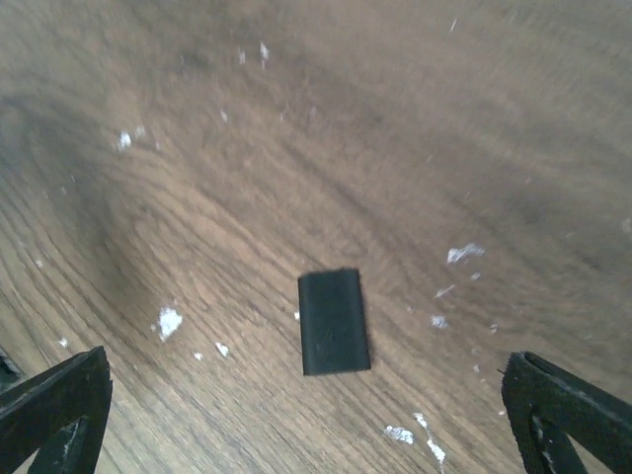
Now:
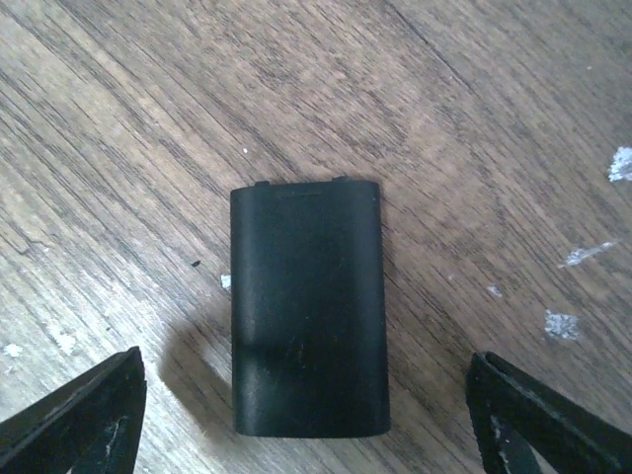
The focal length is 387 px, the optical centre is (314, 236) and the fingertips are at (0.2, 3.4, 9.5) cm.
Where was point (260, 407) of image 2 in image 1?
[314, 362]
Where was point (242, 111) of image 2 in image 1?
[301, 245]
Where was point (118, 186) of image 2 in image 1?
[248, 279]
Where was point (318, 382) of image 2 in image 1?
[338, 348]
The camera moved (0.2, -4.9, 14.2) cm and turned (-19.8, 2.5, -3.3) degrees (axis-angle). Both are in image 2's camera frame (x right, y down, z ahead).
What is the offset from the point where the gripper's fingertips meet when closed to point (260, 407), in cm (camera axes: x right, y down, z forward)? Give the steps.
Match in image 1: (314, 362)
Lens distortion: small
Without the rotation = (314, 362) rotated by (19.8, -2.5, 3.3) degrees = (294, 224)
Disparity in y = 224 - 407 = -183 px
Pixels from centre = 224 - 236 = -12 px
Depth = (focal length * move down - pixels from centre * move ahead) / disparity = (387 * (-4.9) - (-12) * 14.2) / (-183) = (-1896.3 - (-170.4)) / (-183) = -1725.9 / (-183) = 9.4 cm
Right of the camera = (x - centre x) * depth / focal length = (260 - 314) * 9.4 / 387 = -1.3 cm
Down from the camera = (y - centre y) * depth / focal length = (407 - 236) * 9.4 / 387 = 4.2 cm
From the fingertips = (right, down, depth) - fingertips = (-1.3, 4.2, 9.4) - (0.2, 3.4, 9.5) = (-1.5, 0.8, -0.1) cm
Between the fingers? yes
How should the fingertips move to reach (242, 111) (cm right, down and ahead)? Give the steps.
Match in image 1: (301, 245)
Lens distortion: small
Without the rotation = (301, 245) rotated by (19.8, -2.5, 3.3) degrees = (286, 105)
Disparity in x = 286 - 242 = 44 px
Pixels from centre = 286 - 314 = -28 px
Depth = (focal length * move right - pixels from centre * move ahead) / disparity = (387 * 0.2 - (-28) * 14.2) / 44 = (77.4 - (-397.6)) / 44 = 475 / 44 = 10.8 cm
Right of the camera = (x - centre x) * depth / focal length = (242 - 314) * 10.8 / 387 = -2.0 cm
Down from the camera = (y - centre y) * depth / focal length = (111 - 236) * 10.8 / 387 = -3.5 cm
From the fingertips = (right, down, depth) - fingertips = (-2.0, -3.5, 10.8) - (0.2, 3.4, 9.5) = (-2.2, -6.9, 1.3) cm
Between the fingers? no
